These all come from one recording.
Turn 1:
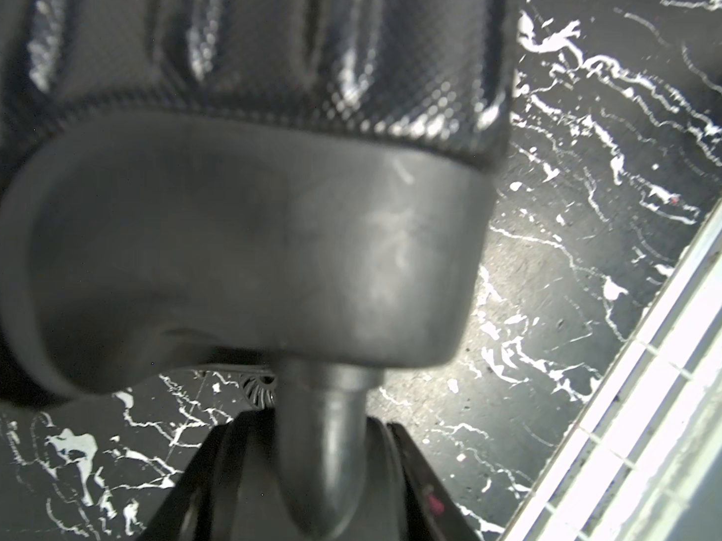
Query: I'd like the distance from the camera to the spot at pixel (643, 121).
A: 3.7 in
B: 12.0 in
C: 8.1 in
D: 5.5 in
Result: B
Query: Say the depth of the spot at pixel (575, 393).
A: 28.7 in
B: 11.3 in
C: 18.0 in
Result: B
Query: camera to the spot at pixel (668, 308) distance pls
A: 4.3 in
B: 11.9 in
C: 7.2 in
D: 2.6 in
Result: B
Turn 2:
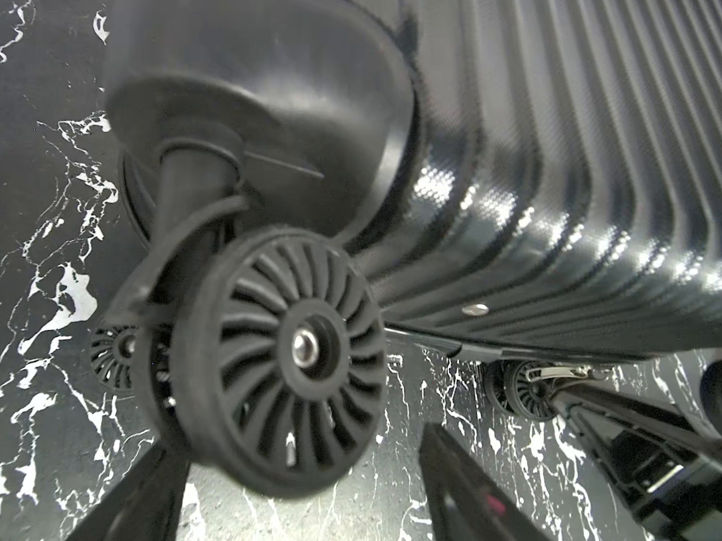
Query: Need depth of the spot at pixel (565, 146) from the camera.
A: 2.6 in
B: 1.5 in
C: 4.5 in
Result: C
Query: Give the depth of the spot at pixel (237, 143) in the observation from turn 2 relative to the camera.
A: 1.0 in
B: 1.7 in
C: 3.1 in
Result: C
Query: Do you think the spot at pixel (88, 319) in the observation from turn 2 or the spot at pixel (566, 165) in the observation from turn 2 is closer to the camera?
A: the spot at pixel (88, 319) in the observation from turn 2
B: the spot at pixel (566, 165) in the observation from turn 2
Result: B
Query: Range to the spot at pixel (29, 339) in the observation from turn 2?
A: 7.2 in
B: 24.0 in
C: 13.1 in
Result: A
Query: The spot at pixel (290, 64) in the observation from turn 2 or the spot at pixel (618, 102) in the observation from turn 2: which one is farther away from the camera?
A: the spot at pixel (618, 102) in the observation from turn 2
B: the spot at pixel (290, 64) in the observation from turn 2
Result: A
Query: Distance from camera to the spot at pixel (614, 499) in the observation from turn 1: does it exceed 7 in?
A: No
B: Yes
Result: B
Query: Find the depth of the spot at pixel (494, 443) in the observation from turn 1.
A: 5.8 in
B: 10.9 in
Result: B
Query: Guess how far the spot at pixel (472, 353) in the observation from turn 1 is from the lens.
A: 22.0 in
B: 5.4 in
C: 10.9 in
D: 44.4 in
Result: C
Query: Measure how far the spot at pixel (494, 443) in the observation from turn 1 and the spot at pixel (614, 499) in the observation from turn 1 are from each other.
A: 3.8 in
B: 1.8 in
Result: A
